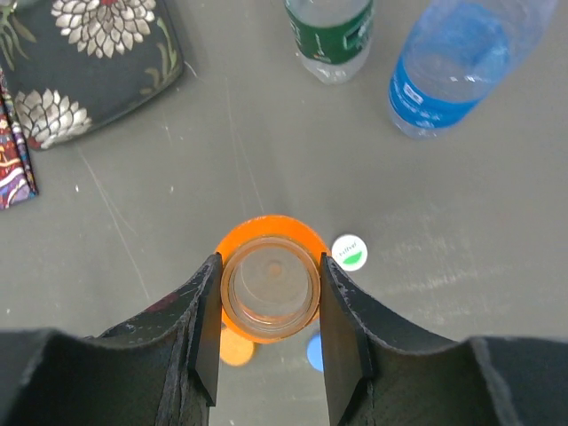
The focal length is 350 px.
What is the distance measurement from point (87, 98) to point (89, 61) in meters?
0.042

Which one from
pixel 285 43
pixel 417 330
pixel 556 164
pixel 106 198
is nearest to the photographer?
pixel 417 330

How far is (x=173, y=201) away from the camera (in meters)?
0.359

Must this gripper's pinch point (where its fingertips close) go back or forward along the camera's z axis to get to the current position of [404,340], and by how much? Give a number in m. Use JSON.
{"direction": "back", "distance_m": 0.082}

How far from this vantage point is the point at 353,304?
93 mm

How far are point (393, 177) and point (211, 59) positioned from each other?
0.221 metres

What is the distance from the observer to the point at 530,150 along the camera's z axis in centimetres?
30.3

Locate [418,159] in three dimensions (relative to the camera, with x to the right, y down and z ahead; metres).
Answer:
(0.124, -0.052, 0.319)

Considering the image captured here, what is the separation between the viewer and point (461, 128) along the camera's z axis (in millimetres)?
315

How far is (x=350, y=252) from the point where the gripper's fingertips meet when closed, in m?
0.178

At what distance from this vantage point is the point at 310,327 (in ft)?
1.076

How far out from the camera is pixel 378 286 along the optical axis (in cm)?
31.9

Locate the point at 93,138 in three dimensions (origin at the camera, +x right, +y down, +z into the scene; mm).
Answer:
(-209, -86, 380)

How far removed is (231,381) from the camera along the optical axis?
339 mm

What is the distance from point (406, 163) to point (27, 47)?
429 mm

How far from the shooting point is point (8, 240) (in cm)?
39.2

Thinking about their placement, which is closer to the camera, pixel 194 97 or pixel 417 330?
pixel 417 330

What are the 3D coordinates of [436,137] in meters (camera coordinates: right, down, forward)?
(0.140, -0.072, 0.317)

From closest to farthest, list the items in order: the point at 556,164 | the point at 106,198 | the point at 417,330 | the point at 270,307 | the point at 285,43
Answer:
the point at 417,330 < the point at 270,307 < the point at 556,164 < the point at 285,43 < the point at 106,198

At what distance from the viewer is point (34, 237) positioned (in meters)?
0.386

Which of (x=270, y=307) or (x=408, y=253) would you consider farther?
(x=408, y=253)

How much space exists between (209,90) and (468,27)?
0.836 feet

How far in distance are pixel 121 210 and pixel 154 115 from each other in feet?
0.352

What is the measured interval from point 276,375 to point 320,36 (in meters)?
0.295

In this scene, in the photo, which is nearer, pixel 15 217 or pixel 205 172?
pixel 205 172

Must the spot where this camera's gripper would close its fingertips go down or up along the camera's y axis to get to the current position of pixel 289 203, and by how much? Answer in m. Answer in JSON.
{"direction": "up", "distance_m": 0.032}

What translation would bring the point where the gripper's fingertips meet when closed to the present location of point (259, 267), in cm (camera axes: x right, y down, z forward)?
(-0.6, 0.1, -0.3)
